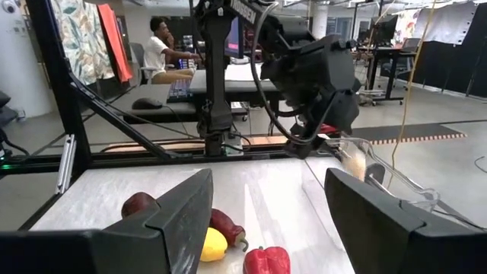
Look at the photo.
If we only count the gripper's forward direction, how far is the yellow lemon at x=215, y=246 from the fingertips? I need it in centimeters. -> Approximately 21.1 centimeters.
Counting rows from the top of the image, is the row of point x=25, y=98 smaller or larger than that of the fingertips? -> Smaller.
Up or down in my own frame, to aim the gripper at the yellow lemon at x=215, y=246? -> Down.
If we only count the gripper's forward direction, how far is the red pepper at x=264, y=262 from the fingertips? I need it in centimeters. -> Approximately 15.6 centimeters.
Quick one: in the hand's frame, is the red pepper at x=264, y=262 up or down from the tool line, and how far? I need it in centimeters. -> Down: 21.6 centimeters.
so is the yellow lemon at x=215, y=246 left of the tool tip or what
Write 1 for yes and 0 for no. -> 1
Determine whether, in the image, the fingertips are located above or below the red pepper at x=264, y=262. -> Above.
